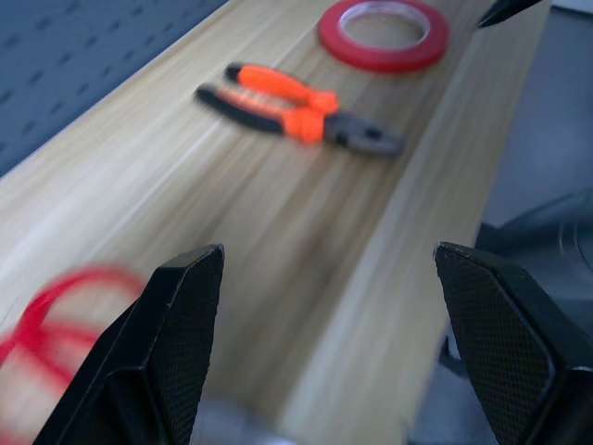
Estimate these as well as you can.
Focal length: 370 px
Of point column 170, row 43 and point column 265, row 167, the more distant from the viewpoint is point column 170, row 43.
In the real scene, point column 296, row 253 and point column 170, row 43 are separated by 9.6 in, point to point.
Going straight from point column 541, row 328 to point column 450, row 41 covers 13.6 in.
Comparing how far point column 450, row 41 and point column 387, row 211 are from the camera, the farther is point column 450, row 41.
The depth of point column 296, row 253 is 8.6 in.
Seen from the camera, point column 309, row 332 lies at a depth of 7.6 in.
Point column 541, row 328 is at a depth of 2.4 in.
